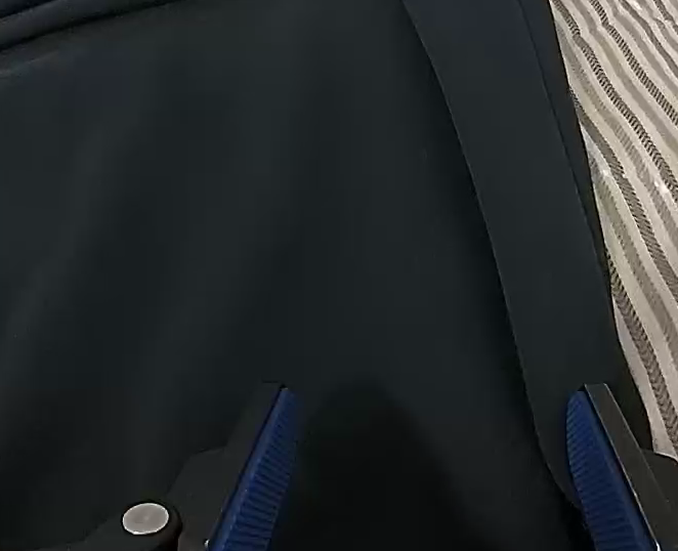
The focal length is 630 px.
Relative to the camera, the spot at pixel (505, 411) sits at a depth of 13.9 centimeters.
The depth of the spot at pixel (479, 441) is 13.5 centimeters.
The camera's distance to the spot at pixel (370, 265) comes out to 16.6 centimeters.
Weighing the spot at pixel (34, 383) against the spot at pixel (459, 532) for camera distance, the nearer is the spot at pixel (459, 532).
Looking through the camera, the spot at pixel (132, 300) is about 16.8 centimeters away.
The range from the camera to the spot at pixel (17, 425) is 15.0 centimeters.
